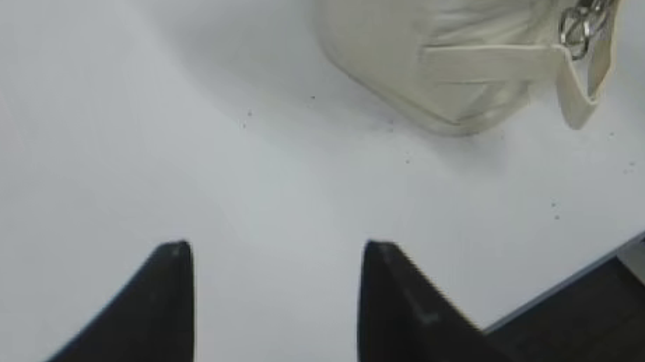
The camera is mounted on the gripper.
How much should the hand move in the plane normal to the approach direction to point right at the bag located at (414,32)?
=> 0.085 m to the right / 0.029 m down
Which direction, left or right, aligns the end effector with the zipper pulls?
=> right
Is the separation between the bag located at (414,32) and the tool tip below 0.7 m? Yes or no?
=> yes
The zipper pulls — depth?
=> around 0.379 m
